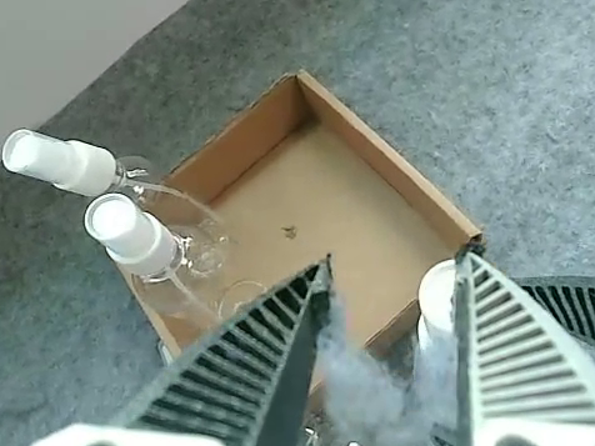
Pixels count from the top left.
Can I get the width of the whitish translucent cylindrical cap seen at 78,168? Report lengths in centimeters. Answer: Looks like 2 cm.
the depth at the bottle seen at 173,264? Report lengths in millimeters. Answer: Roughly 234 mm.
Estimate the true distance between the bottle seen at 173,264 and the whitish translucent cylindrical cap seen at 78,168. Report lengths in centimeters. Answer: Around 6 cm.
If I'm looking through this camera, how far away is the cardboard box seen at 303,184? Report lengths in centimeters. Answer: Looks like 35 cm.
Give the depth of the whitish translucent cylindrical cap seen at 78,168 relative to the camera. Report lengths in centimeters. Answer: Maybe 23 cm.
